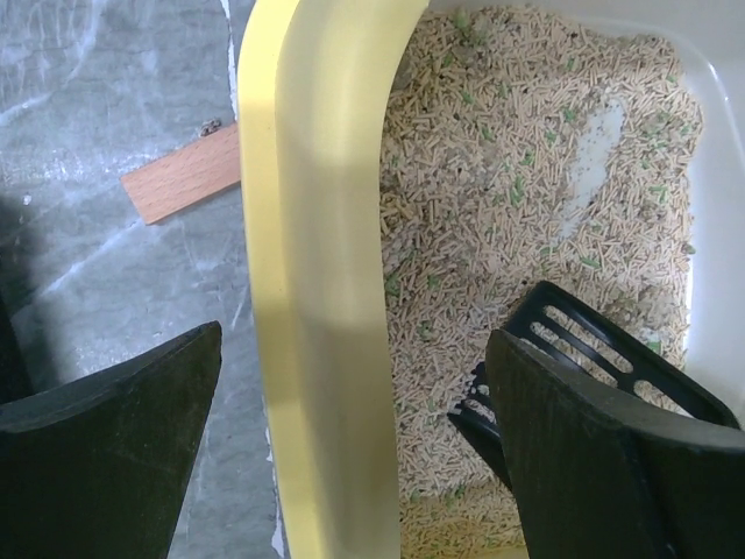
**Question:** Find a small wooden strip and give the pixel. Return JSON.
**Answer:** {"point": [181, 176]}

